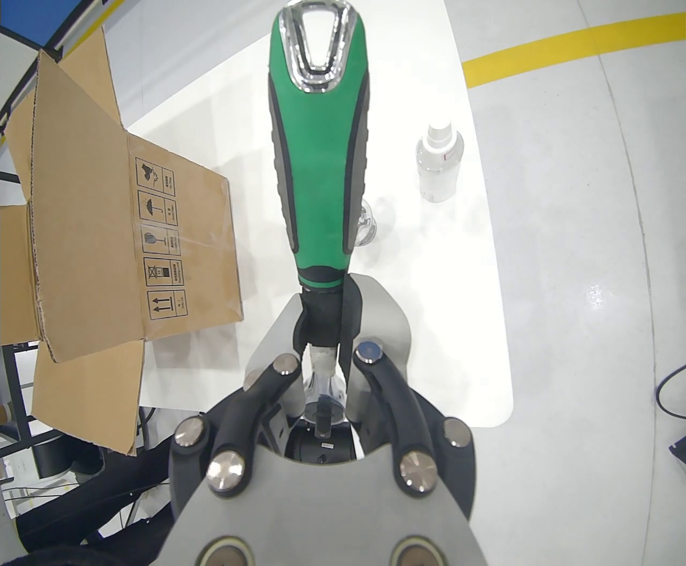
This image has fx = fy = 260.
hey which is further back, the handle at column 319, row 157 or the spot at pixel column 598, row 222 the spot at pixel column 598, row 222
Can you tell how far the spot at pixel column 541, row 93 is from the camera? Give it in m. approx. 0.739 meters
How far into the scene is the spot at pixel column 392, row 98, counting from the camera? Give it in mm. approx. 315 millimeters
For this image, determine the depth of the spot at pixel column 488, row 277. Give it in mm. approx. 290 millimeters
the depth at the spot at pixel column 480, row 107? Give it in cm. approx. 81.1 centimeters
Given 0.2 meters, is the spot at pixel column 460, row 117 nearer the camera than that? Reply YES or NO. NO
